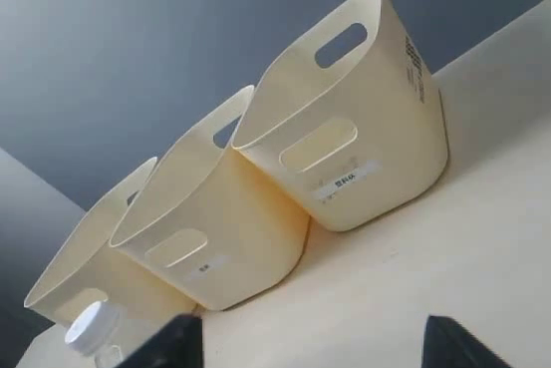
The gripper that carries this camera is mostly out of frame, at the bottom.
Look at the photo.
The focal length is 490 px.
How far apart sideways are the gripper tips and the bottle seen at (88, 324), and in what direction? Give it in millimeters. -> 161 millimeters left
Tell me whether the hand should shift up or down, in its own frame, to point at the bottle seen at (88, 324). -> down
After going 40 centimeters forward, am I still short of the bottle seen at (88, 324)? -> nope
